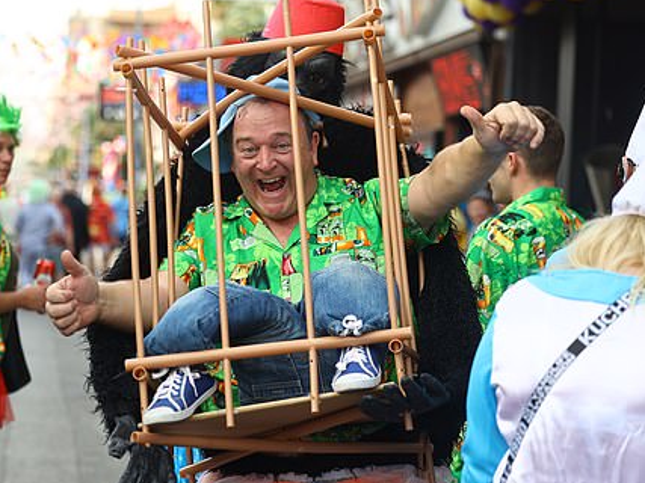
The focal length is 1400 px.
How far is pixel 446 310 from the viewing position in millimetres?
3533

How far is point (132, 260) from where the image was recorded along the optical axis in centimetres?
338

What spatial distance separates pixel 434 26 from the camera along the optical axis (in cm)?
1578

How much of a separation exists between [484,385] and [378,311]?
1.29 ft

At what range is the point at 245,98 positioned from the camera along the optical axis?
3.59m

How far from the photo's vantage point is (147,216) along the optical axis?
375cm

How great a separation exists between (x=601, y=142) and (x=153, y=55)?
32.8 ft

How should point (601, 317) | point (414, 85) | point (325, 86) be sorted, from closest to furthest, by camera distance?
point (601, 317)
point (325, 86)
point (414, 85)

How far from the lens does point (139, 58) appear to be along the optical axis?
316 centimetres

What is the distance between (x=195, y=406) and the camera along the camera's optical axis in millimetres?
3195

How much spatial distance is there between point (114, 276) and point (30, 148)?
76563mm

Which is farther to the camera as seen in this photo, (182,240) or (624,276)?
(182,240)

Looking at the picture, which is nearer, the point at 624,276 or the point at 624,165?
the point at 624,276

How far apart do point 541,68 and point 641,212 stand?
1075cm

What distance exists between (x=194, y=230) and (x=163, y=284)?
202 mm

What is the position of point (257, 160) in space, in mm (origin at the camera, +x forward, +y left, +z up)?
(3527, 164, 204)

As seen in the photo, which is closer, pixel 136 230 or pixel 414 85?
pixel 136 230

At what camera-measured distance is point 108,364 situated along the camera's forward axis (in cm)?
361

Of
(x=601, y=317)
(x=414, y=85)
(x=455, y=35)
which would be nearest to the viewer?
(x=601, y=317)

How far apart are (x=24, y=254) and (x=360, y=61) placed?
18.6ft

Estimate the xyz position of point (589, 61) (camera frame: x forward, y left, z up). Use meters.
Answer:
(12.73, -2.42, 1.64)

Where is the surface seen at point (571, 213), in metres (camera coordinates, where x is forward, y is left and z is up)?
(5.14, -0.91, 0.10)

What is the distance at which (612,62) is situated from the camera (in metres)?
12.9
